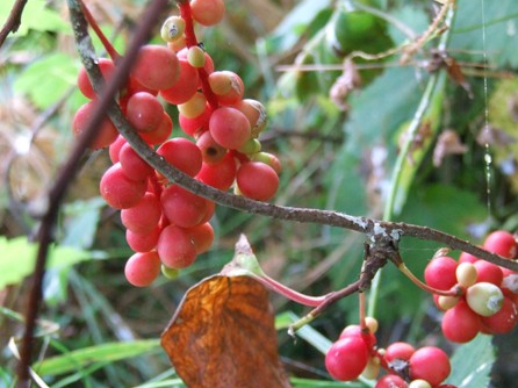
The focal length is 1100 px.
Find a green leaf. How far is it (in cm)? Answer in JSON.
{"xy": [95, 356], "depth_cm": 29.4}
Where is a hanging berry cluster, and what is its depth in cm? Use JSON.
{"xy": [480, 292], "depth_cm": 20.4}
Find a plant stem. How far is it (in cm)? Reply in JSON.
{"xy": [195, 43], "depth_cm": 18.3}
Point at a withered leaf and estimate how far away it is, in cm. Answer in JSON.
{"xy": [230, 347], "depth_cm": 23.0}
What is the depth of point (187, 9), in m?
0.180
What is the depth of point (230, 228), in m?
0.430
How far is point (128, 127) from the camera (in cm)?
16.8
